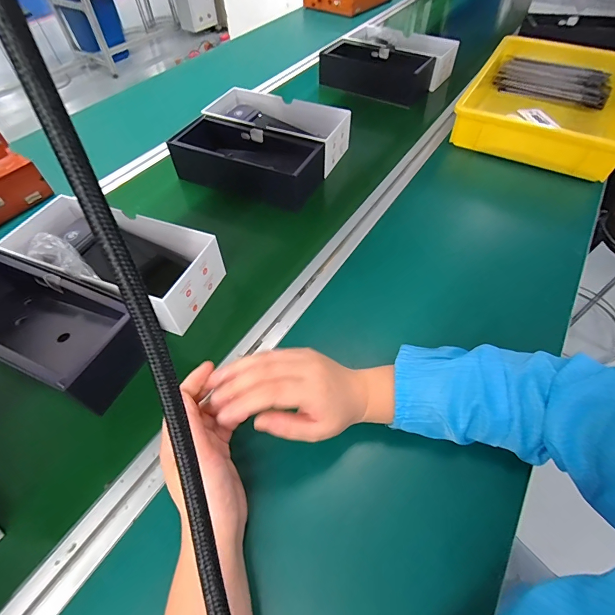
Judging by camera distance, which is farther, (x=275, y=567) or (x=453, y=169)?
(x=453, y=169)

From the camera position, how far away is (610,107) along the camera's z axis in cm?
74.6

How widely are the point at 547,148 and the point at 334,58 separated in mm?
538

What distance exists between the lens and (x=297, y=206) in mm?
595

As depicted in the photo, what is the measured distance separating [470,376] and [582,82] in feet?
2.647

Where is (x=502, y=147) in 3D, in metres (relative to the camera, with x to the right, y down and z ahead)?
(0.363, -0.297, 0.648)

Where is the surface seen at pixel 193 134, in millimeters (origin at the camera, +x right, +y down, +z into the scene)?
(-229, -347, 697)

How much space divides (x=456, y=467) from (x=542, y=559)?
0.262 metres

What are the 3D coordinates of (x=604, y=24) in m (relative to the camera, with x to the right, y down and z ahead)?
(0.774, -0.736, 0.908)

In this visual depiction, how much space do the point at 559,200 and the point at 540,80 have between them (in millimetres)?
379

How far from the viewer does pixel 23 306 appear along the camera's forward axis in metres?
0.458

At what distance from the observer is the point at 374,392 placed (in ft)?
1.105

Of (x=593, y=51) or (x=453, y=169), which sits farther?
(x=593, y=51)

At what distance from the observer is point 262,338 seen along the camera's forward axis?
0.455 metres

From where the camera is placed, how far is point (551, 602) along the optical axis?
0.747 ft

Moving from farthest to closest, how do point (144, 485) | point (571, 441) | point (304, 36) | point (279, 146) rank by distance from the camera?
point (304, 36)
point (279, 146)
point (144, 485)
point (571, 441)

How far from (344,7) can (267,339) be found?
1286mm

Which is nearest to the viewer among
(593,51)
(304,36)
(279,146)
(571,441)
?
(571,441)

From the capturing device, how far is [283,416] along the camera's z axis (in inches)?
11.21

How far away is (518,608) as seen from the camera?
23.9 centimetres

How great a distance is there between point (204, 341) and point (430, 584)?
37.3 centimetres

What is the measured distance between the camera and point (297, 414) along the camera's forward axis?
29.0 centimetres

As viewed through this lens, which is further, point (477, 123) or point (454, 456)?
point (477, 123)
